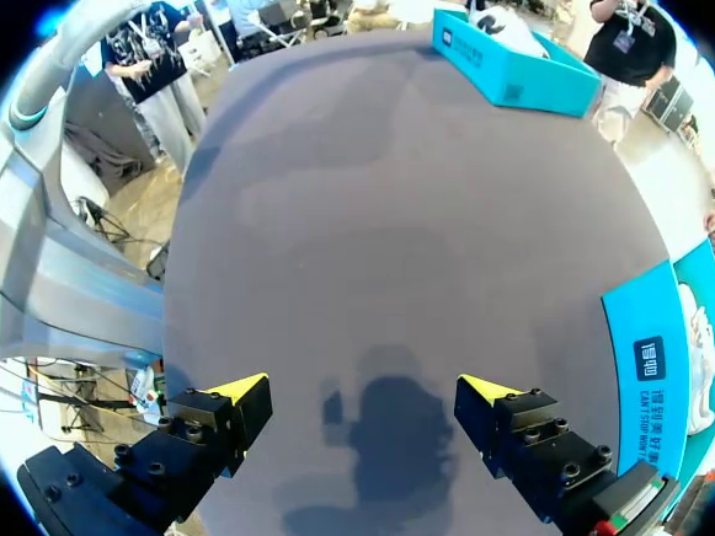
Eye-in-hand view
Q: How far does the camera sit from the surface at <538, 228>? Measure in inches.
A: The camera is 11.5 inches from the surface at <538, 228>.
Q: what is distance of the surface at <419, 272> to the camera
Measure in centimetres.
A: About 29.2 centimetres from the camera.
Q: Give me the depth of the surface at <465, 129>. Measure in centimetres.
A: Estimated at 37.4 centimetres.
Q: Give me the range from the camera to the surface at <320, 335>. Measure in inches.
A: I'd estimate 11.0 inches.
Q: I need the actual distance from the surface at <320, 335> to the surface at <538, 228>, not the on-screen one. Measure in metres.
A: About 0.321 metres.
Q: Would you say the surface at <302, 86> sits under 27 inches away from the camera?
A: Yep
